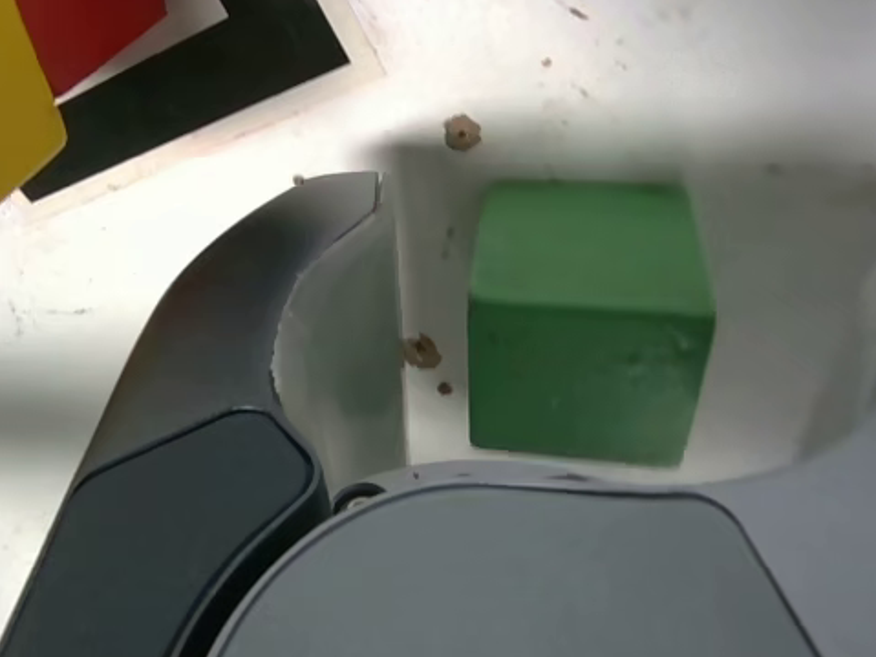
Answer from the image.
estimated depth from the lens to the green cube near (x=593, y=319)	11.4cm.
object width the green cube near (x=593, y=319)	3.8cm.
